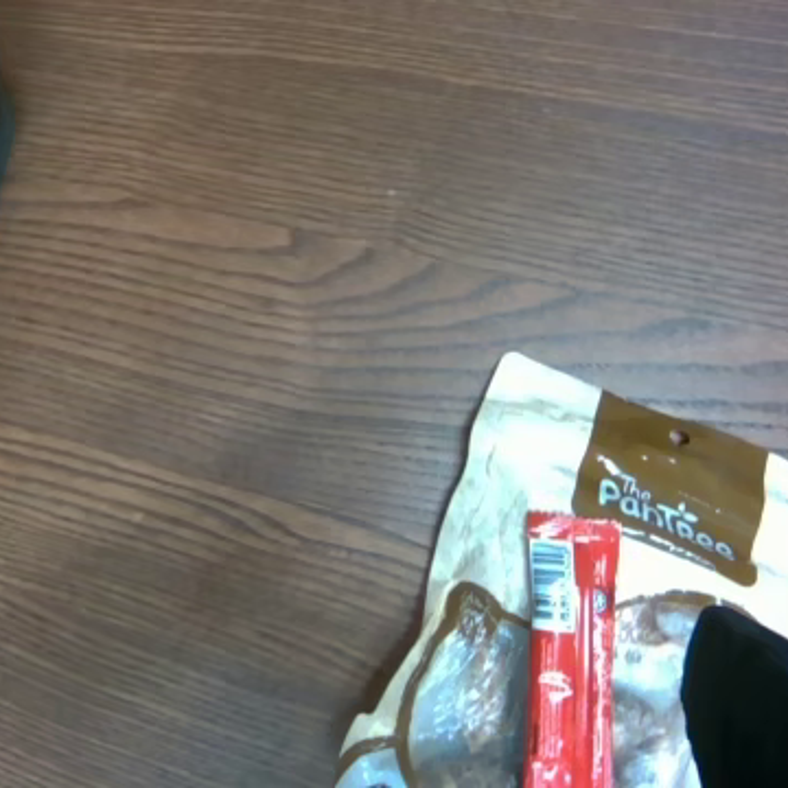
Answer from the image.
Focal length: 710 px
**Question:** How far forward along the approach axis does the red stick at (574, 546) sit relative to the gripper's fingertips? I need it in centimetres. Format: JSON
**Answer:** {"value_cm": 14.0}

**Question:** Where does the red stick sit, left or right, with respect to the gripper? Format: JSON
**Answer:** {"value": "right"}

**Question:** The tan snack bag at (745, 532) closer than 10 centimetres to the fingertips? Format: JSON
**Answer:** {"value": false}

